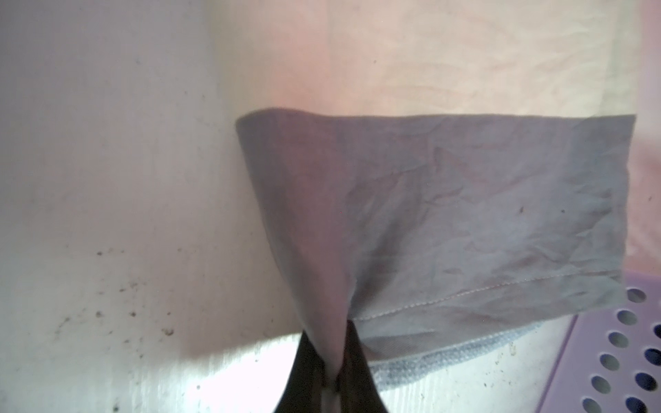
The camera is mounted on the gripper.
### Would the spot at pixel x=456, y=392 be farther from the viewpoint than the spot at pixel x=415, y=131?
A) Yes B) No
A

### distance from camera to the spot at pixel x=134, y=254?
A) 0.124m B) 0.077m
B

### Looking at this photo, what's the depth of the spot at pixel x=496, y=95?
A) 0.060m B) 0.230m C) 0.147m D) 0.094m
D

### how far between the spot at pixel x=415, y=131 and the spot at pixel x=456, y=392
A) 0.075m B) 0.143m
B

